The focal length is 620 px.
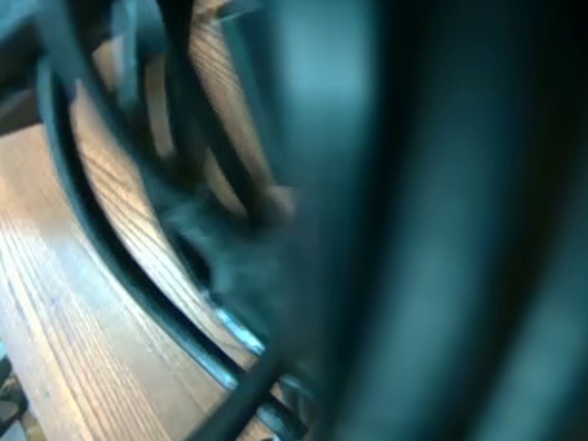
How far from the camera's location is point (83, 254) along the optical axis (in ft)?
1.94

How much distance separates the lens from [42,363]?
62.5cm

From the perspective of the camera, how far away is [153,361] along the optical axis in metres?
0.48

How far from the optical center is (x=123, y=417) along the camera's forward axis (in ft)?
1.67

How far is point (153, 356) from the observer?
0.49 m

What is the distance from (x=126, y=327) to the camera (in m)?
0.52

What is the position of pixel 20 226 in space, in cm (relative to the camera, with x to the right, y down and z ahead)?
(-30.2, 0.7, 70.9)

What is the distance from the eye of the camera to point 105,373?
1.760 feet

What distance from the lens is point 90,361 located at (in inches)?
21.99

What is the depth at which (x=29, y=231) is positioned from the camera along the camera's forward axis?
68.5 centimetres

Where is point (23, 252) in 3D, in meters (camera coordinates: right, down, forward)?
(-0.291, 0.036, 0.692)
